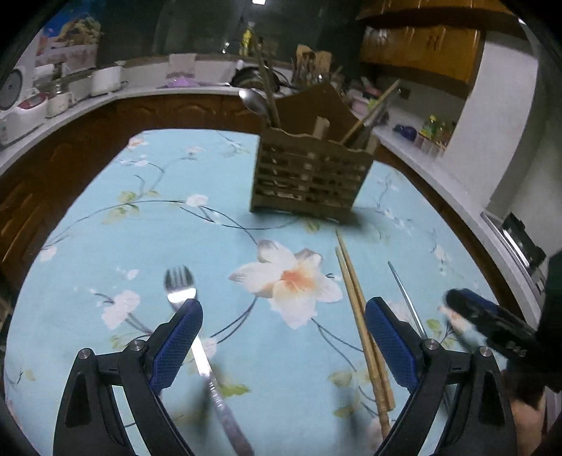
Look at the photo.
In this image, the depth of point 342,209 is roughly 32.5 centimeters.
In this image, the depth of point 225,198 is roughly 31.3 centimeters.
In this image, the depth of point 374,200 is roughly 43.0 centimeters.
In this image, the depth of point 423,86 is roughly 105.8 centimeters.
In this image, the depth of point 379,246 is roughly 31.7 centimeters.
In this image, the depth of point 261,426 is roughly 12.4 centimeters.
